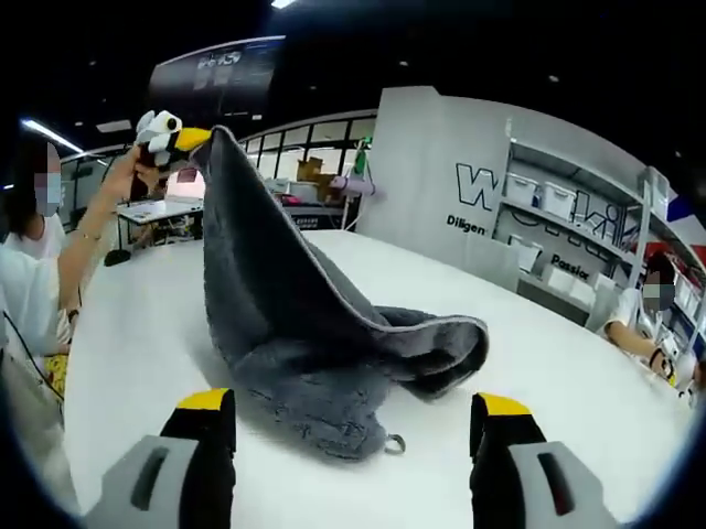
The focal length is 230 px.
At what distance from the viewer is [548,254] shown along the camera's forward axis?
1719mm

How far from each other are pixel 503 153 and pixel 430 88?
4.252ft

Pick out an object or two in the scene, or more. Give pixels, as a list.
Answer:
- grey towel (298, 330)
- person (28, 280)
- white tabletop (142, 330)
- small ring (394, 443)

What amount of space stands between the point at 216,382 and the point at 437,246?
2590mm

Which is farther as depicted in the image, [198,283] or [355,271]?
[355,271]

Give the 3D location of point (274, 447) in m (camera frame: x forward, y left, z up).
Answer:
(0.164, 0.074, -0.154)

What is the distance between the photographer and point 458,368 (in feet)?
0.799

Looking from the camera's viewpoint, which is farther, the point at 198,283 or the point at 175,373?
the point at 198,283

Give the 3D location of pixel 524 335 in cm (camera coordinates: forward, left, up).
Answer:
(44.1, -41.3, -13.2)

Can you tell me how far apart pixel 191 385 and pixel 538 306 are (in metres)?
0.986

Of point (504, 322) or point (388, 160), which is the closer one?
point (504, 322)

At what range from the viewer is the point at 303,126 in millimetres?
4065

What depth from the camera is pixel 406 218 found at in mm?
2668

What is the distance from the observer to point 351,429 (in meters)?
0.166

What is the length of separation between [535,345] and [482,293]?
0.294 metres

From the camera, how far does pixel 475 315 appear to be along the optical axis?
0.507m

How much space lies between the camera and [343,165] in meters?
3.671

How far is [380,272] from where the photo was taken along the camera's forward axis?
2.248ft
